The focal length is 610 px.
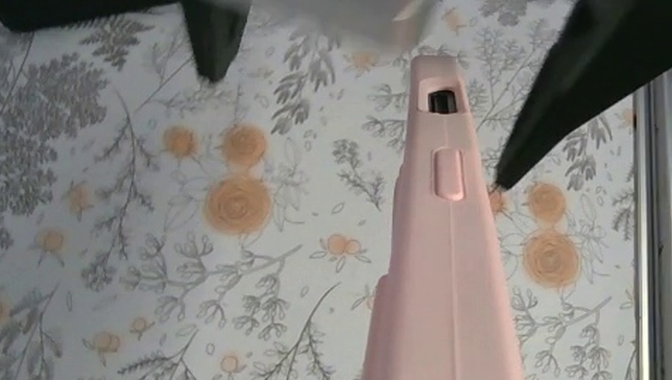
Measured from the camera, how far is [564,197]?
0.404 m

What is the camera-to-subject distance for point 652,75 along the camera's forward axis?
0.142 meters

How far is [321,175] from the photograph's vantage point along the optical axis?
15.73 inches

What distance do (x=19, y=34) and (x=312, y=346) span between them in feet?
0.900

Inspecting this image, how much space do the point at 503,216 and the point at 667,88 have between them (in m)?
0.180

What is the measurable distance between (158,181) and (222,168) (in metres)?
0.038

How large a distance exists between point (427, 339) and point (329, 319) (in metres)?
0.304

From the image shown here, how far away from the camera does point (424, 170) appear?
9.1 cm

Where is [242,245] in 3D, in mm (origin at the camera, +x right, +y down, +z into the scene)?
(-55, 34, 378)

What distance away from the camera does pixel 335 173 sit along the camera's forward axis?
1.314 ft

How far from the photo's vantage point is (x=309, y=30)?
0.442 metres

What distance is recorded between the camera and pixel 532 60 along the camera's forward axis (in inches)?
17.58

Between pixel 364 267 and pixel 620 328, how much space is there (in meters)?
0.170

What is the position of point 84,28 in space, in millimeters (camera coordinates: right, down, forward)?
(-161, -104, 430)

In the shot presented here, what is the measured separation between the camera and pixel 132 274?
368 mm

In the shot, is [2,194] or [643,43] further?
[2,194]

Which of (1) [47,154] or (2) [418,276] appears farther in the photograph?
(1) [47,154]

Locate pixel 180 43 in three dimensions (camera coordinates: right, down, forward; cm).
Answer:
(-10.1, -9.7, 43.1)

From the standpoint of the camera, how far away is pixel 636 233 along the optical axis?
1.300ft

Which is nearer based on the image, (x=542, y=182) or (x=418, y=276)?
(x=418, y=276)

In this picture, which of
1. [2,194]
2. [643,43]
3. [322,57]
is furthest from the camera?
[322,57]

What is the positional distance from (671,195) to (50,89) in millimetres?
420

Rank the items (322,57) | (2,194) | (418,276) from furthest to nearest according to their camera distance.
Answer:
(322,57)
(2,194)
(418,276)
